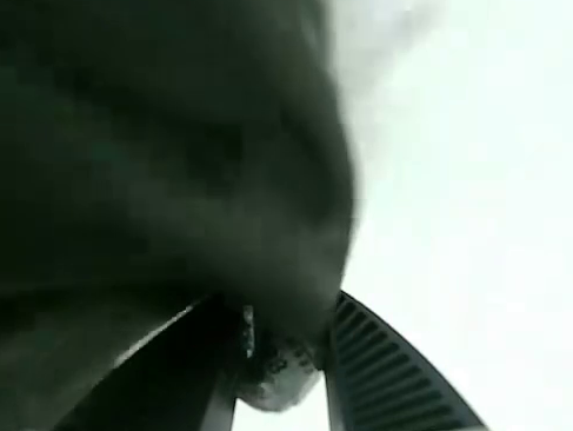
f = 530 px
1. between the spot at (437, 132) and the spot at (437, 429) which is further from camera
spot at (437, 132)
2. between the spot at (477, 343) and the spot at (438, 78) which is further from camera
spot at (477, 343)
3. How far off is the spot at (406, 306) from whoever took this picture? Report lengths in meters.
0.147
4. distance camera the spot at (561, 337)
Report lengths in meters.
0.150
